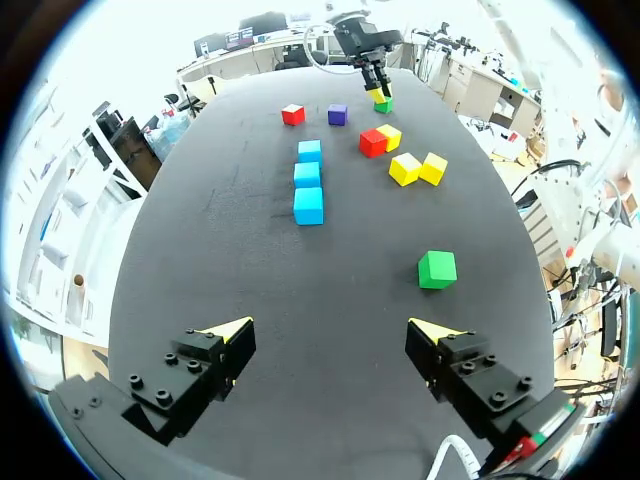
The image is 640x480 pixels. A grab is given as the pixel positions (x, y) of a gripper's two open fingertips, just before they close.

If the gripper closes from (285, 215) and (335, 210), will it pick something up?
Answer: Yes

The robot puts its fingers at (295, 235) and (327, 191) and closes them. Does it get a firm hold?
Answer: Yes

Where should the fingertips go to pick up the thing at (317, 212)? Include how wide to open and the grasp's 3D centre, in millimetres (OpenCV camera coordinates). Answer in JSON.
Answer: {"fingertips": [[289, 211], [332, 210]], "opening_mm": 51, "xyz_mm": [-23, -39, 242]}

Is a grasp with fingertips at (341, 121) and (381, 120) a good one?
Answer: No

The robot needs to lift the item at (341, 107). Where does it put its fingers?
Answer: [[325, 113], [356, 122]]

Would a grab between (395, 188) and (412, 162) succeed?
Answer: Yes

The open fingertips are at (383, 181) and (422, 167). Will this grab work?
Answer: No

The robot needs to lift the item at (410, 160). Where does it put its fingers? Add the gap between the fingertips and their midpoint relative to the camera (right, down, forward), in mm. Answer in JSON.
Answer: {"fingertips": [[386, 158], [423, 191]], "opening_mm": 76, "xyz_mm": [104, -99, 270]}

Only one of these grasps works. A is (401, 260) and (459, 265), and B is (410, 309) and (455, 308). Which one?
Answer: A

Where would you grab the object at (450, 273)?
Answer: [[398, 261], [463, 285]]

